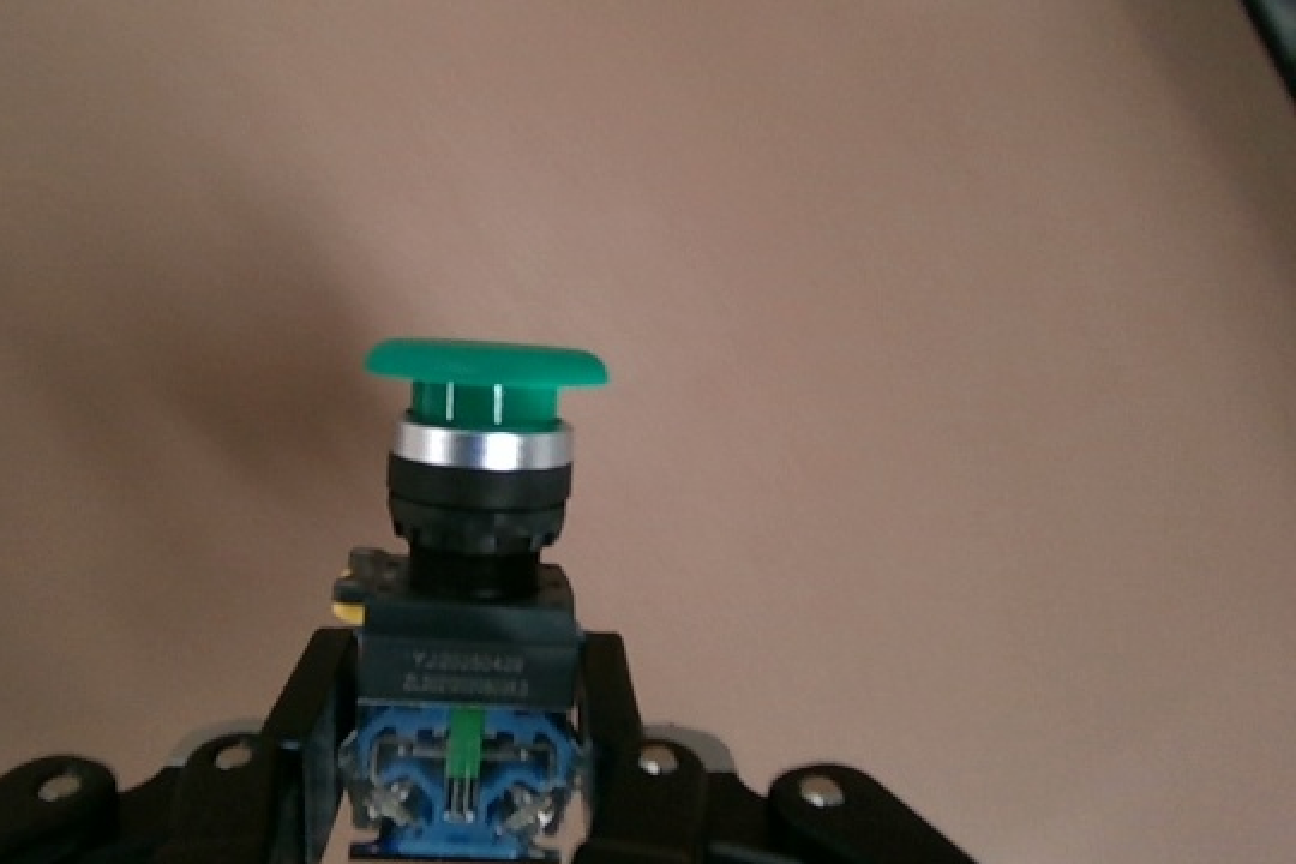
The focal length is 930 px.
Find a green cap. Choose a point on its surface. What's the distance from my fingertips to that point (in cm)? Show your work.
Where the fingertips would meet: at (472, 687), depth ~ 16.4 cm
Green cap: at (466, 382), depth ~ 13.6 cm
Ahead = object depth - fingertip depth = 13.6 - 16.4 = -2.8 cm
Right of the fingertips ~ 0.1 cm
Down from the fingertips ~ -5.5 cm
Total distance = sqrt(ahead**2 + right**2 + down**2) = sqrt((-2.8)**2 + 0.1**2 + (-5.5)**2) = 6.2 cm
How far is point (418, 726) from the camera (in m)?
0.14
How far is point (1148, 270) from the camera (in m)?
0.36
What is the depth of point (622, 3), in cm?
32.1
